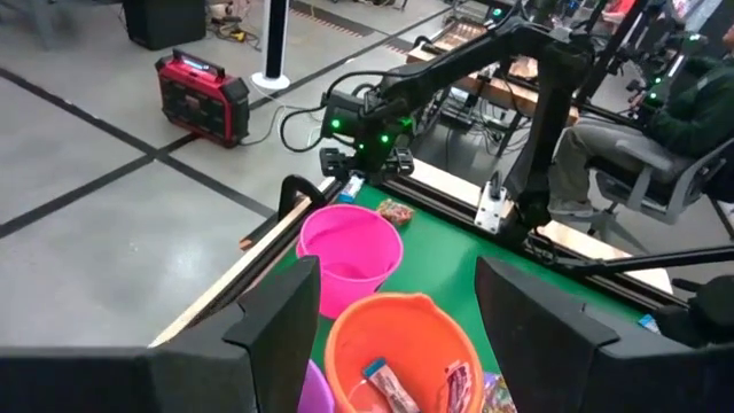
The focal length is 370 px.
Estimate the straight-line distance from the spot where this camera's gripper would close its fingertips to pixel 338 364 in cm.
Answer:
35.3

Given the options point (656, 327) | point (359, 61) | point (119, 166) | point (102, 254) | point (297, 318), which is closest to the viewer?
point (297, 318)

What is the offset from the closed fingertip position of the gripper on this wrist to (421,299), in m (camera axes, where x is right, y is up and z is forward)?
(0.052, -0.088, 0.331)

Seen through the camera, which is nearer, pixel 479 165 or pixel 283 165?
pixel 283 165

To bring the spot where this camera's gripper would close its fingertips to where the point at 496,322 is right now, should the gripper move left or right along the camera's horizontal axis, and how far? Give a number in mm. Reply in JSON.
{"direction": "right", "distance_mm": 22}

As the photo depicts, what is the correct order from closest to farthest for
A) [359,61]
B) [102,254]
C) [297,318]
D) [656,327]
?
1. [297,318]
2. [656,327]
3. [102,254]
4. [359,61]

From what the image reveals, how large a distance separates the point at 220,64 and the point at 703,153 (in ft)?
10.644

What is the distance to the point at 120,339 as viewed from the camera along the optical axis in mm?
1285

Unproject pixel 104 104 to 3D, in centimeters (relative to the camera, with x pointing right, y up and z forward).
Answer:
(-166.3, 65.8, 231.0)

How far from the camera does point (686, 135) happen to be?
142.9cm

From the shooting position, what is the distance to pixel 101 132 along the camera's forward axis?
210.1 cm

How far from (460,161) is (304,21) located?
3116 millimetres

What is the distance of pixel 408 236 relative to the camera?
73.1cm

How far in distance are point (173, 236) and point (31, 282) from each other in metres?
0.502

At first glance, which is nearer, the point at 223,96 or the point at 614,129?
the point at 614,129

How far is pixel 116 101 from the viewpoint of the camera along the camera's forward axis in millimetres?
2362

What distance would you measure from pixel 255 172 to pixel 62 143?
3.291 ft

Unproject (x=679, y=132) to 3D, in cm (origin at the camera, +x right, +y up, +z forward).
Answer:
(121.9, 30.3, 144.2)

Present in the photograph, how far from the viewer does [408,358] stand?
48.0 centimetres

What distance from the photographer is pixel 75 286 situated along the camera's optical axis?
138.8 cm

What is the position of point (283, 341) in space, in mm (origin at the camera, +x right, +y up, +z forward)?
(-17, -26, 73)

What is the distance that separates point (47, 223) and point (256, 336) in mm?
2026

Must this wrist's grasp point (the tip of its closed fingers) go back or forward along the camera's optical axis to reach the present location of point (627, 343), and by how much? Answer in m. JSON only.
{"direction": "back", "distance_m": 0.050}

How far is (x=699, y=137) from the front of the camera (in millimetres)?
1402

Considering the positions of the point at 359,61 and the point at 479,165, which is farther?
the point at 359,61

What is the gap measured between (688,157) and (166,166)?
2.442m

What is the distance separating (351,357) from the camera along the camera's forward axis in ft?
1.506
